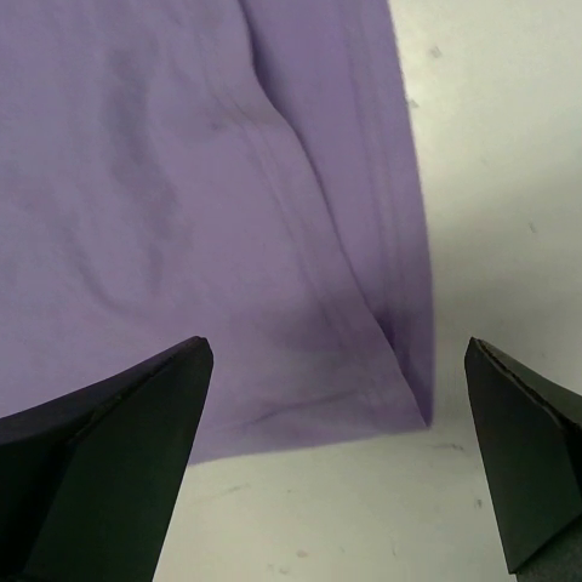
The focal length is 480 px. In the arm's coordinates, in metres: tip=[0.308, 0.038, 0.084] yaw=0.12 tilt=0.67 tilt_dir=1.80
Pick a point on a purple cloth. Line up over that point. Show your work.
Purple cloth: at (170, 193)
Spot straight below the gripper: (357, 299)
Error right in the image ≈ -0.086 m
Error up in the image ≈ 0.048 m
Image right, in the arm's axes = (cos(yaw), sin(yaw)) = (cos(0.12), sin(0.12)) = (0.993, 0.120)
Image up, in the arm's axes = (-sin(yaw), cos(yaw)) = (-0.120, 0.993)
Move = error right · image right + error up · image up = -0.086 · (0.993, 0.120) + 0.048 · (-0.120, 0.993) = (-0.091, 0.037) m
New position = tip + move = (0.308, 0.038) + (-0.091, 0.037) = (0.217, 0.075) m
Distance to move = √((-0.091)² + 0.037²) = 0.098 m
Lined up already (within 0.02 m)? 0.098 ≥ 0.02, so no
